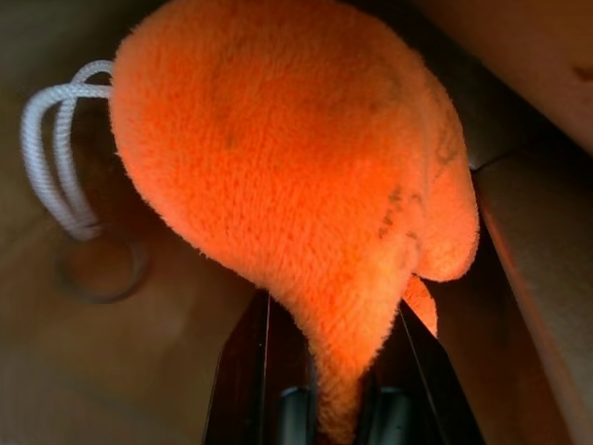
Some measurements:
Query: What's the distance to the spot at (x=298, y=244) from the camera position? Give it in mm.
Result: 62
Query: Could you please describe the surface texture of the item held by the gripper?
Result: Soft and fuzzy
Query: How far is the orange plush toy at (x=295, y=176) from where the picture was taken? Give it in mm.
Result: 61
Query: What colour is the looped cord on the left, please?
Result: The looped cord is white.
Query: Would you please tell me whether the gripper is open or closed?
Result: Closed on a fuzzy item
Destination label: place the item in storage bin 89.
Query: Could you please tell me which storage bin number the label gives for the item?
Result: The label says the item should go in storage bin 89.
